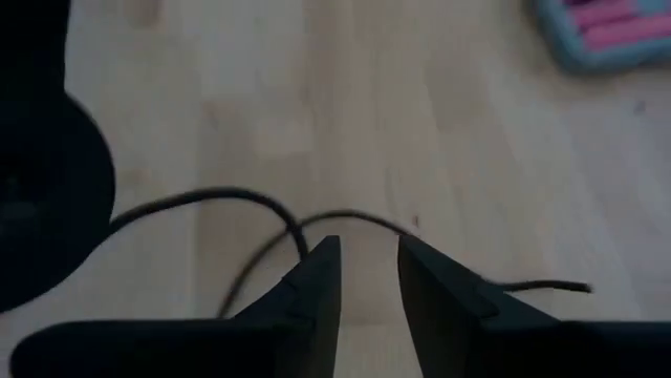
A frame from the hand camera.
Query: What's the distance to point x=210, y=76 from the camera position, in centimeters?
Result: 27.4
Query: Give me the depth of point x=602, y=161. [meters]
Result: 0.223
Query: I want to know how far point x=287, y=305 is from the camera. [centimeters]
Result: 6.2
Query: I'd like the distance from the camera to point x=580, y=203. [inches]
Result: 8.4
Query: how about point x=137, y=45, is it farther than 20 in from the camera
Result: No.
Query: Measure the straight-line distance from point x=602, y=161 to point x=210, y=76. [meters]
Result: 0.292
